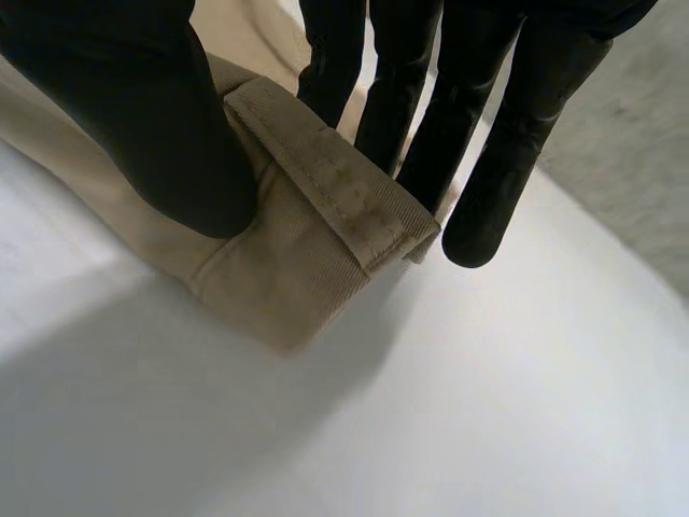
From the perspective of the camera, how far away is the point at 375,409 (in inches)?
12.48

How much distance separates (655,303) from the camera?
0.53m

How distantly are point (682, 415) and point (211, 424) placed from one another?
502mm

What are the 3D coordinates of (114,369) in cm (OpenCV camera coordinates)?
(-13.4, 6.8, 25.0)

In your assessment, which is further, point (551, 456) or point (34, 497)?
point (551, 456)

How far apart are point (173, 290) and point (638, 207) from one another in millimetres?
552

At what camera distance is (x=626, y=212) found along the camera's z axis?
538 millimetres

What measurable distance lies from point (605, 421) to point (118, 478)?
1.392 ft

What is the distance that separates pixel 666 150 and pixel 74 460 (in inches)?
24.95

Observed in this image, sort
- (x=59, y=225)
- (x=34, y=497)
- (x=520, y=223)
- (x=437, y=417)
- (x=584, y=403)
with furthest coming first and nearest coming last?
1. (x=520, y=223)
2. (x=584, y=403)
3. (x=437, y=417)
4. (x=59, y=225)
5. (x=34, y=497)

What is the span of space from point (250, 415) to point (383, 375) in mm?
110

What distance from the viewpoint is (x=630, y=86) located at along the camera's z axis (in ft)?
1.59

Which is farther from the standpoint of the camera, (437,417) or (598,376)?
(598,376)

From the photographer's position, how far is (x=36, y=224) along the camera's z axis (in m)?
0.26

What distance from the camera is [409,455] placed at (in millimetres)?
313

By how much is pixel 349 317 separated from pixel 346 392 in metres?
0.06

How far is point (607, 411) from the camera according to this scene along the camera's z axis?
41.8 centimetres

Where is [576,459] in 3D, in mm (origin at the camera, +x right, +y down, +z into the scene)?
(213, 184, 379)

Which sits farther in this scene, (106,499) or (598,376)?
(598,376)

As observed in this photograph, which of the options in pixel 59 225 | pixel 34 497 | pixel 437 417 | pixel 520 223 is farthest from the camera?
pixel 520 223

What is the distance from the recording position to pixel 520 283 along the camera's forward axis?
17.55 inches

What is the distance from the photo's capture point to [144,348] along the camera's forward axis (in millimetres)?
263

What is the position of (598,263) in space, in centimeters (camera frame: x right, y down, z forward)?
(31.7, 1.0, 51.9)
